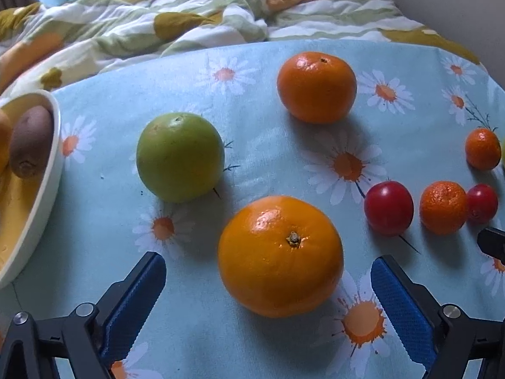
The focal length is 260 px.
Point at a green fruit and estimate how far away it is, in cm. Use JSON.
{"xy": [180, 149], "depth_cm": 12.9}
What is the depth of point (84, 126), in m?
0.186
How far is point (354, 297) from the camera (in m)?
0.135
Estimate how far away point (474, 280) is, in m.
0.137
